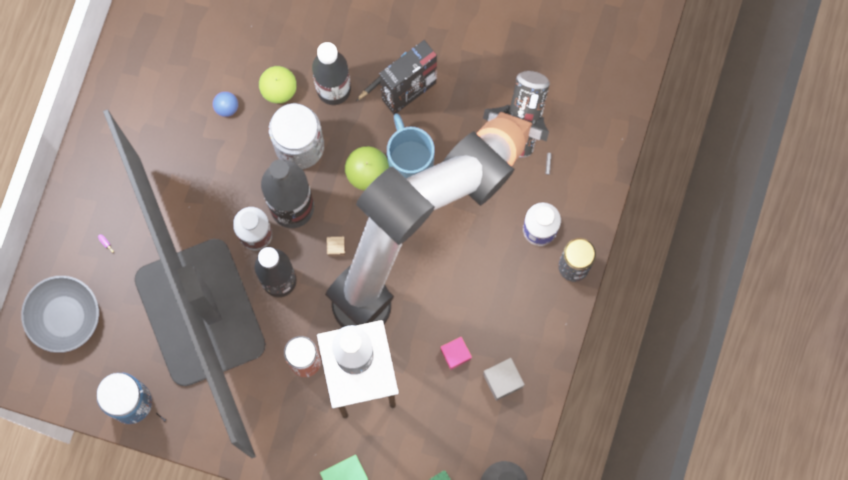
[INFO] the bowl width: 0.13 m.
[INFO] the jar at column 124, row 398 breadth: 0.07 m.
